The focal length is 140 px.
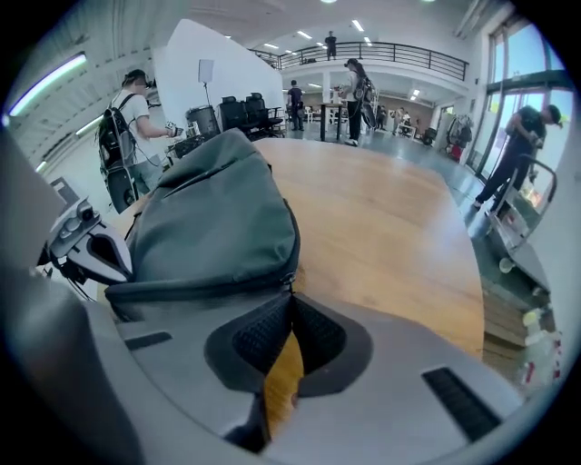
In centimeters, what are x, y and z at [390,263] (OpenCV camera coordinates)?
(13.7, 5.3, 16.6)

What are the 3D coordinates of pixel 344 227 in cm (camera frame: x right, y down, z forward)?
(8.5, 0.2, 22.1)

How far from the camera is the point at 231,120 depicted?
2389 millimetres

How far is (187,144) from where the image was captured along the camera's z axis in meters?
1.09

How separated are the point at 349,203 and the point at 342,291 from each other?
0.18 meters

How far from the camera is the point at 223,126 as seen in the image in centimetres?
252.5

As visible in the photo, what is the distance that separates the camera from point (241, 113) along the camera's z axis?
2511 mm

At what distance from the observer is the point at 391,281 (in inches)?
5.87

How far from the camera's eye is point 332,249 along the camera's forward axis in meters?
0.19

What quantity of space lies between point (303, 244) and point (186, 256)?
0.16 m

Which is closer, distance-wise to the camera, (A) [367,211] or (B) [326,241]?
(B) [326,241]

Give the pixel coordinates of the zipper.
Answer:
(296, 227)

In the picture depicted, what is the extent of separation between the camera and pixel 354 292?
0.15m

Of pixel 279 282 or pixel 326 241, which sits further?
pixel 326 241

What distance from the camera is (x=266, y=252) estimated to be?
127mm

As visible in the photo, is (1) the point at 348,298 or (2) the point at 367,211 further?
(2) the point at 367,211

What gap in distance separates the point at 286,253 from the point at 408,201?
318 millimetres

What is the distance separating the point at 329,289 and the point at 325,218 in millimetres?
126
